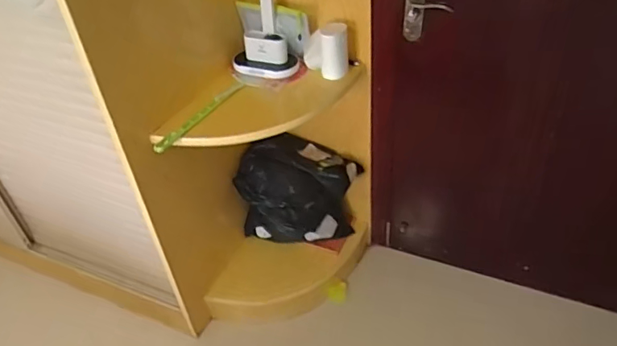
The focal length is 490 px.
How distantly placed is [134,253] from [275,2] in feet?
3.677

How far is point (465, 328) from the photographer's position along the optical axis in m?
1.540

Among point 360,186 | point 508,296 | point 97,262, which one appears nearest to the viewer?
point 508,296

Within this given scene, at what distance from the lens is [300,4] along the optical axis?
1315mm

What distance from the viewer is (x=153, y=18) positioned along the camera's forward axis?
1396 millimetres

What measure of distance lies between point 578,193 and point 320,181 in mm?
803

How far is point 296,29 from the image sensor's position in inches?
51.37

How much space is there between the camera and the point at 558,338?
4.349 ft

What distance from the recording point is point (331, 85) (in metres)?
1.358

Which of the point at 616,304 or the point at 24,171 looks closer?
the point at 616,304

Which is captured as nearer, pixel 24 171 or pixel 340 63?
pixel 340 63

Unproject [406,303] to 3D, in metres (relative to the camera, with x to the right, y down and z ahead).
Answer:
(0.330, 0.441, 1.660)

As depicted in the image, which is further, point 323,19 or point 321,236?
point 321,236

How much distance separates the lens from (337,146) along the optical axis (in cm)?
161.6

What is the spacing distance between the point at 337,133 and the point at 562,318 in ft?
2.730

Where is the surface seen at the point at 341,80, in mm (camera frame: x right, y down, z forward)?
(92, -253, 1353)

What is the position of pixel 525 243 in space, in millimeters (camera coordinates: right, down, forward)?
(757, 246, 1719)

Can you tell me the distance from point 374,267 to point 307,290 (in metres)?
0.247

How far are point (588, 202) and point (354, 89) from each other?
810mm

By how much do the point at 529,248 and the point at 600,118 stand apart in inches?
20.48

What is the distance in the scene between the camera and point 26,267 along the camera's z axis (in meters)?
1.983

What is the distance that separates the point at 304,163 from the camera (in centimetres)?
155.2

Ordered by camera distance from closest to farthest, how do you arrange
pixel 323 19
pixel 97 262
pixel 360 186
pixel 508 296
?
1. pixel 323 19
2. pixel 508 296
3. pixel 360 186
4. pixel 97 262
